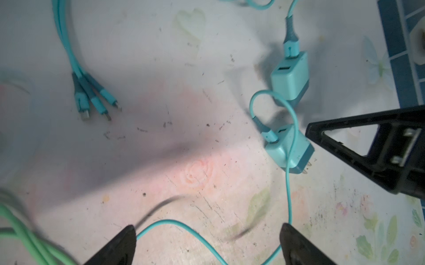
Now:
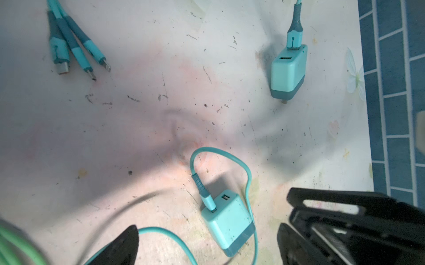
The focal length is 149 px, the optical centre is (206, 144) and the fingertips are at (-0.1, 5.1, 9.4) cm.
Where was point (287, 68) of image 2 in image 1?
[286, 79]
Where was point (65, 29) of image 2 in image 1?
[85, 84]
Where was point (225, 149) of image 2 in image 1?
[230, 163]
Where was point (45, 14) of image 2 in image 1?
[70, 75]
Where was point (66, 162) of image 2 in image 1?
[92, 190]
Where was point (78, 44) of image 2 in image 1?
[95, 94]
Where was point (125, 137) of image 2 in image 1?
[137, 164]
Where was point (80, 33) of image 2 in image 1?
[96, 85]
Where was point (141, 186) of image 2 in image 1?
[155, 206]
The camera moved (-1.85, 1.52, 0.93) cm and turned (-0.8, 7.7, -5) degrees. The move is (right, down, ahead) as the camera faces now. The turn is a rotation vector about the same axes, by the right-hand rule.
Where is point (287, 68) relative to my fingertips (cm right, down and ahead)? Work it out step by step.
Same point in image 1: (286, 79)
Lens distortion: small
Without the rotation = (286, 79) rotated by (0.8, -7.7, 5) degrees = (267, 87)
Shift in x = 267 − 287 = -20 px
Pixels from centre = 267 − 206 = 61 px
Depth = (focal length × move right − pixels from centre × move ahead) ÷ shift = (149 × (-1.85) − 61 × 0.93) ÷ (-20) = (-275.65 − 56.73) ÷ (-20) = -332.38 ÷ (-20) = 16.6 cm
Right of the camera ≈ 9.0 cm
Down from the camera ≈ -8.0 cm
From the fingertips = (right, down, depth) − fingertips = (9.0, -8.0, 16.6) − (-0.1, 5.1, 9.4) = (9.1, -13.1, 7.2) cm
Would the fingertips close on that exact spot? no
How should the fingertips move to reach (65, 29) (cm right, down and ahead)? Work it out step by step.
Same point in image 1: (85, 84)
Lens distortion: small, but non-square pixels can throw off triangulation
Depth ≈ 10.6 cm
Right of the camera ≈ -10.0 cm
Down from the camera ≈ -7.7 cm
From the fingertips = (right, down, depth) − fingertips = (-10.0, -7.7, 10.6) − (-0.1, 5.1, 9.4) = (-9.9, -12.8, 1.2) cm
Would the fingertips close on that exact spot? no
